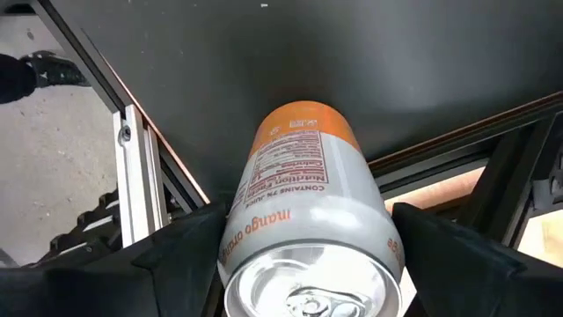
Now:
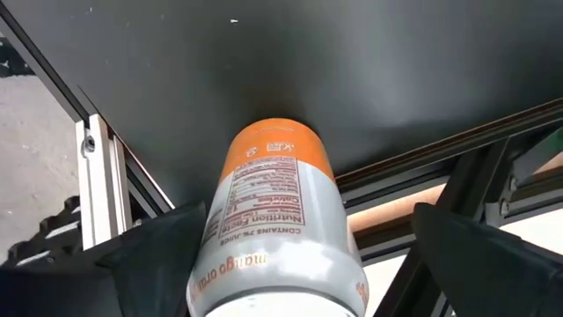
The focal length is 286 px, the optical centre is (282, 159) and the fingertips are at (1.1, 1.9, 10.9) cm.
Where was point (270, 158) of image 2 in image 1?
[293, 132]
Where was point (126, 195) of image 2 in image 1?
[160, 185]
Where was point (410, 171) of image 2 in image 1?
[446, 153]
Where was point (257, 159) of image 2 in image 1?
[280, 135]
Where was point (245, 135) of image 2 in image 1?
[270, 118]
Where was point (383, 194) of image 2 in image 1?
[419, 178]
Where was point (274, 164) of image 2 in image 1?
[296, 136]
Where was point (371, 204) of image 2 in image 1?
[407, 189]
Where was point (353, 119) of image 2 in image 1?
[377, 104]
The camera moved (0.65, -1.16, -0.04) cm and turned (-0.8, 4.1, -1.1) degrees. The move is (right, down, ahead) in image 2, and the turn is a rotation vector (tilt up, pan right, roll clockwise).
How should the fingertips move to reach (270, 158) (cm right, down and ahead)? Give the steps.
Match in image 1: (293, 132)
Lens distortion: small
Without the rotation = (293, 132) rotated by (0.8, -4.1, 1.1) degrees = (273, 128)
Parallax in y = 128 - 158 = -30 px
Pixels from centre = 128 - 159 = -31 px
Depth = (focal length · move down - pixels from centre · move ahead) / parallax = (286 · (-1.16) - (-31) · (-0.04)) / (-30) = (-331.76 - 1.24) / (-30) = -333 / (-30) = 11.1 cm
Right of the camera = (x - centre x) · depth / focal length = (270 - 282) · 11.1 / 286 = -0.5 cm
Down from the camera = (y - centre y) · depth / focal length = (158 - 159) · 11.1 / 286 = 0.0 cm
From the fingertips = (right, down, depth) - fingertips = (-0.5, 0.0, 11.1) - (1.1, 1.9, 10.9) = (-1.6, -1.9, 0.2) cm
Between the fingers? maybe
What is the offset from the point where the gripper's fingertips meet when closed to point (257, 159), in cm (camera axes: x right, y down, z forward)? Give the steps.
Match in image 1: (280, 135)
Lens distortion: small
Without the rotation = (280, 135) rotated by (0.8, -4.1, 1.1) degrees = (260, 131)
Parallax in y = 131 - 159 = -28 px
Pixels from centre = 131 - 159 = -28 px
Depth = (focal length · move down - pixels from centre · move ahead) / parallax = (286 · (-1.16) - (-28) · (-0.04)) / (-28) = (-331.76 - 1.12) / (-28) = -332.88 / (-28) = 11.9 cm
Right of the camera = (x - centre x) · depth / focal length = (257 - 282) · 11.9 / 286 = -1.0 cm
Down from the camera = (y - centre y) · depth / focal length = (159 - 159) · 11.9 / 286 = 0.0 cm
From the fingertips = (right, down, depth) - fingertips = (-1.0, 0.0, 11.9) - (1.1, 1.9, 10.9) = (-2.1, -1.9, 1.0) cm
Between the fingers? no
